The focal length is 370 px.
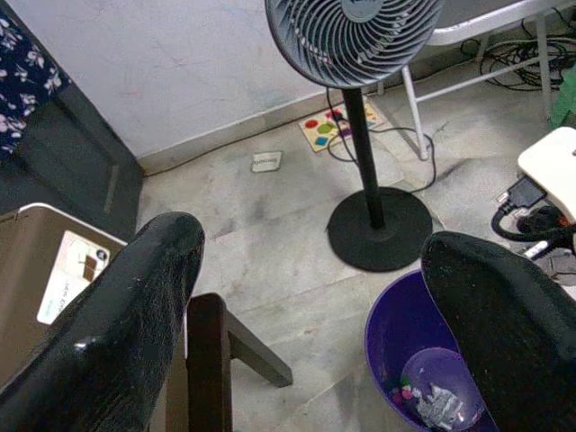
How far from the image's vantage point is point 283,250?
1074 millimetres

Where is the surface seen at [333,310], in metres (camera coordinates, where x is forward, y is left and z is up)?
(0.933, -0.113, -0.242)

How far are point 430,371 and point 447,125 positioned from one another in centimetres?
77.4

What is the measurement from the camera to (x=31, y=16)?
1041mm

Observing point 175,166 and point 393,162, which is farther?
point 175,166

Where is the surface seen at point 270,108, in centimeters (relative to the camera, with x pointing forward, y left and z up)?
(136.7, 7.0, 40.1)

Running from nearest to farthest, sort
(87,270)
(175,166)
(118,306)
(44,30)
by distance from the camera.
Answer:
(118,306) → (87,270) → (44,30) → (175,166)

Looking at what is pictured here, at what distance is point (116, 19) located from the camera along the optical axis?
1.08 metres

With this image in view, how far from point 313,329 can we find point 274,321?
0.347 feet

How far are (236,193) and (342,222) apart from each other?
0.41 meters

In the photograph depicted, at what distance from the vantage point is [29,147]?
3.067ft

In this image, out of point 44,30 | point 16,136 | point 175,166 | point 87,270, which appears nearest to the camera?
point 87,270

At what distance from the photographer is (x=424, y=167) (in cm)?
110.2

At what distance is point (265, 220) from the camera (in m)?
1.16

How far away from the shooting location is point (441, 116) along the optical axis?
3.973ft

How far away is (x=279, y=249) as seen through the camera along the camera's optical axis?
1.08 m

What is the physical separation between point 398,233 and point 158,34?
0.93 m

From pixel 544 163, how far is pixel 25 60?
109.4 cm

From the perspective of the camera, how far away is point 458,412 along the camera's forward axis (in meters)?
0.70

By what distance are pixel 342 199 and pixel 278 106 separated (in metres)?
0.48

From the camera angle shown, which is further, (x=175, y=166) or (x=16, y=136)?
(x=175, y=166)

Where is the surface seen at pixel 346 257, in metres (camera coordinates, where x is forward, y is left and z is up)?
(0.990, -0.156, -0.113)

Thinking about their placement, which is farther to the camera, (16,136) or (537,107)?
(537,107)
